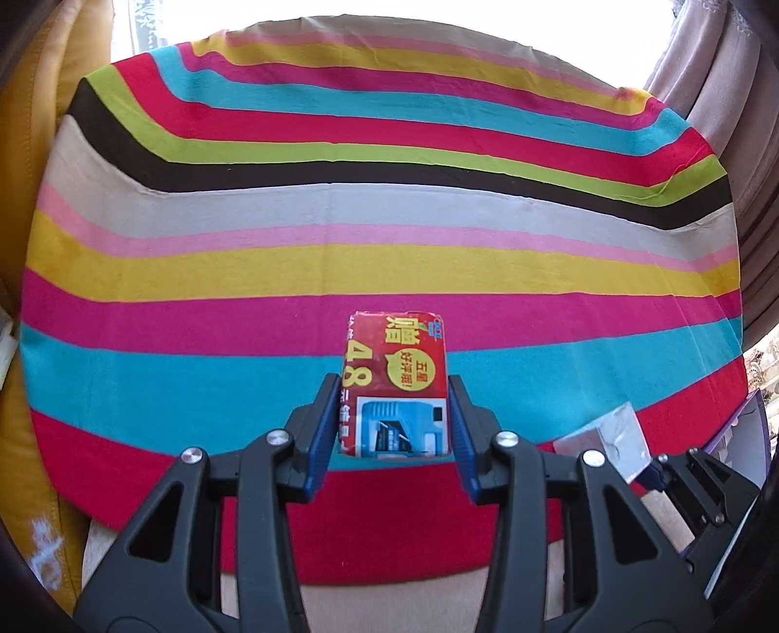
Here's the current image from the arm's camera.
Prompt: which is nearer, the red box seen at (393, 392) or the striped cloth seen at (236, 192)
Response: the red box

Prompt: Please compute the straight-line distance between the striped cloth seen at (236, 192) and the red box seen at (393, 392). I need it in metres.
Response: I get 0.241 m.

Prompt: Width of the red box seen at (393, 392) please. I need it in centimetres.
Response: About 3.7 cm, judging by the image.

